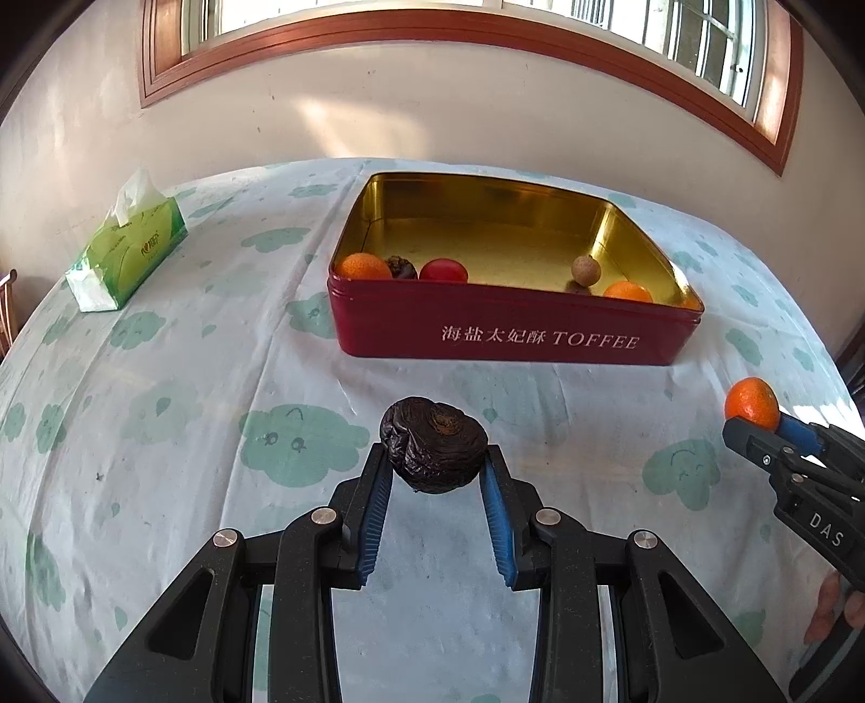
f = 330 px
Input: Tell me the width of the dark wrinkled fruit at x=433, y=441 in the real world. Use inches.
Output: 1.4in
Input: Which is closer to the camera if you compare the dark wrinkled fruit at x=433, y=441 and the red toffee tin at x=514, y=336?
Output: The dark wrinkled fruit
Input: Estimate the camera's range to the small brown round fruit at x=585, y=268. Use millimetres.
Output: 231mm
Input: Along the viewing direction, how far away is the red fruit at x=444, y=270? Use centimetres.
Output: 19.9cm
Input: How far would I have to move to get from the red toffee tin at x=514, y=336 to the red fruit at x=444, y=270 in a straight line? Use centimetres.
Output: 6.2cm
